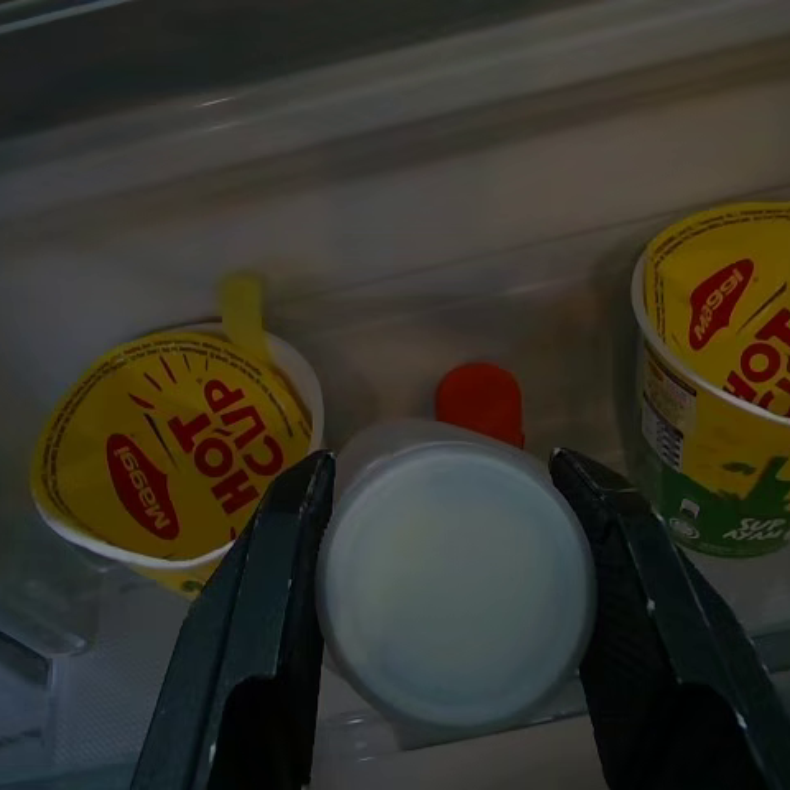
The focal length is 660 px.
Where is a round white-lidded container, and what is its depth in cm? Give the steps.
Position in the image: (456, 575)
Edge pixels: (321, 556), (594, 601)
Size in pixels = √((594 − 321)² + (601 − 556)²) = 277 px
Actual size ≈ 3.4 cm
Depth = focal length × actual size ÷ size in pixels = 660 × 3.4 ÷ 277 = 8.1 cm
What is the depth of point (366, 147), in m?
0.17
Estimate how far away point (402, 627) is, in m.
0.08
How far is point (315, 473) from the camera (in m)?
0.10
